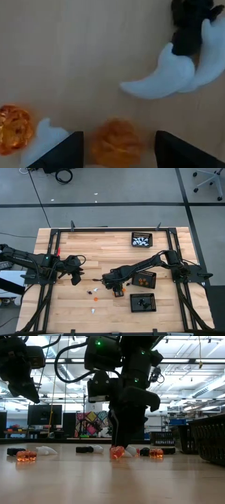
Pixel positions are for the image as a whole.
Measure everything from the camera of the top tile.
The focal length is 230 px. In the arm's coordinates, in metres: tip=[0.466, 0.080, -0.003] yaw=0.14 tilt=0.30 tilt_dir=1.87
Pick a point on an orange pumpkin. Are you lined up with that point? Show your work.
Orange pumpkin: at (115, 142)
Where the gripper would land: (118, 140)
Error right in the image ≈ -0.002 m
Error up in the image ≈ 0.000 m
Image right, in the arm's axes = (cos(yaw), sin(yaw)) = (cos(0.14), sin(0.14)) = (0.990, 0.140)
Image up, in the arm's axes = (-sin(yaw), cos(yaw)) = (-0.140, 0.990)
Move = error right × image right + error up × image up = -0.002 × (0.990, 0.140) + 0.000 × (-0.140, 0.990) = (-0.002, 0.000) m
Goal = tip + move = (0.466, 0.080) + (-0.002, 0.000) = (0.464, 0.080) m
Length of the move = √((-0.002)² + 0.000²) = 0.002 m
Lined up (within 0.02 m)? 0.002 < 0.02, so yes
